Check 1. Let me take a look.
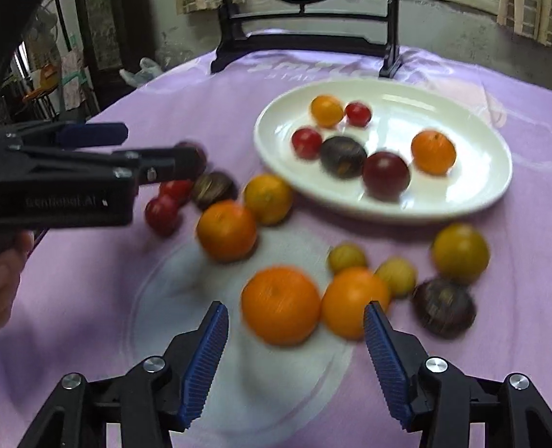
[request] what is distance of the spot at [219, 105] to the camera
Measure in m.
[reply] 0.405
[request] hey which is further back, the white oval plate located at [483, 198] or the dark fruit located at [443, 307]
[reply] white oval plate
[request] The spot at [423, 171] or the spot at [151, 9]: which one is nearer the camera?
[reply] spot at [423, 171]
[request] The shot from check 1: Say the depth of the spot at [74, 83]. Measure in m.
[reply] 1.396
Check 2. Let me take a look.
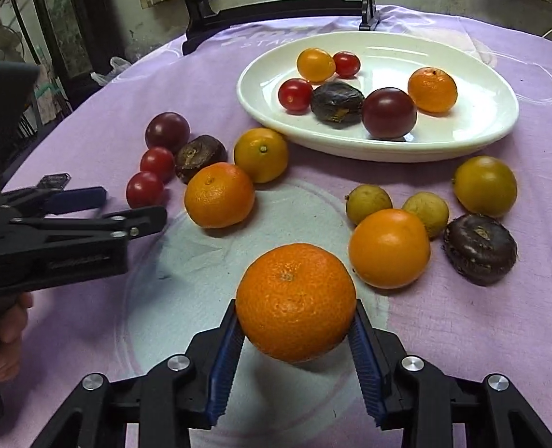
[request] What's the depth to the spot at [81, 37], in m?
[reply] 1.086
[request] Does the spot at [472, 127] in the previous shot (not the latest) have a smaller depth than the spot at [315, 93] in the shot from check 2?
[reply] No.
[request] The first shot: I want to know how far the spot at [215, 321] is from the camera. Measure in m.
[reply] 0.105
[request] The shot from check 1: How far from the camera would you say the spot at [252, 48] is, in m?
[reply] 0.551
